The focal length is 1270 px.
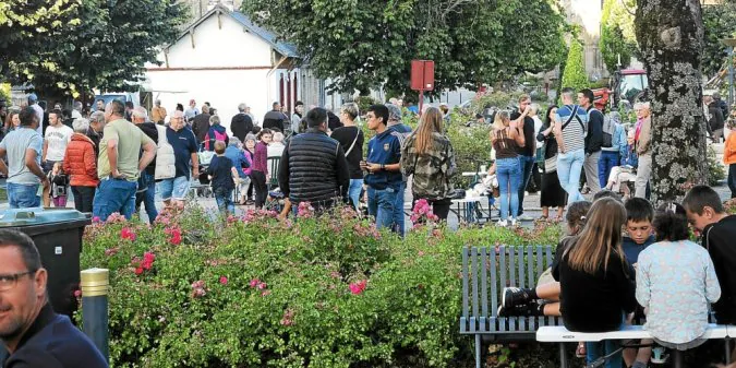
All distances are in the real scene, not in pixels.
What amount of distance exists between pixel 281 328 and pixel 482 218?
372 inches

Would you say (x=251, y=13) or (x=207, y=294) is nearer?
(x=207, y=294)

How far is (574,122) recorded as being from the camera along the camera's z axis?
16547 mm

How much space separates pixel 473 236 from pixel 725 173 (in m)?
18.9

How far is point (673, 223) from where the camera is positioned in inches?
311

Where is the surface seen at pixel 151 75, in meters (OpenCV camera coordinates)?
(-10.14, -5.05, 59.50)

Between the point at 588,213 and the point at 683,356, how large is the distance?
1067 mm

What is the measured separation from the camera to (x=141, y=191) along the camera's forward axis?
16.4 m

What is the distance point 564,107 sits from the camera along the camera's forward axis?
671 inches

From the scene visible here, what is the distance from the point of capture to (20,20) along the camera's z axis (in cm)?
3609

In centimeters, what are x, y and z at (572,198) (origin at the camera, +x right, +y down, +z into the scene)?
(265, 18, 1642)

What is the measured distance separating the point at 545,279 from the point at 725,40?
2550cm

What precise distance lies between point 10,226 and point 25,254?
4660 millimetres

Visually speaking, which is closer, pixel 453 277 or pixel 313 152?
pixel 453 277

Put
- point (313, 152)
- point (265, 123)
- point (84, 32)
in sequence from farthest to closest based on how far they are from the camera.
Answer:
point (84, 32)
point (265, 123)
point (313, 152)

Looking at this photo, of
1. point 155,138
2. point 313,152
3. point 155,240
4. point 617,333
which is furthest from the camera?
point 155,138

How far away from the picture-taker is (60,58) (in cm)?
4066

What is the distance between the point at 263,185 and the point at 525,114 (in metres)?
4.76

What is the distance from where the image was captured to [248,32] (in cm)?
5850

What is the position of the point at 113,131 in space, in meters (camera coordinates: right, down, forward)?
(-2.83, -0.58, 14.19)

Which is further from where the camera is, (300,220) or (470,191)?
(470,191)

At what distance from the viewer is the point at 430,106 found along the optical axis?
13.1 metres

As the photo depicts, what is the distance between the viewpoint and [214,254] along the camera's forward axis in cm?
960
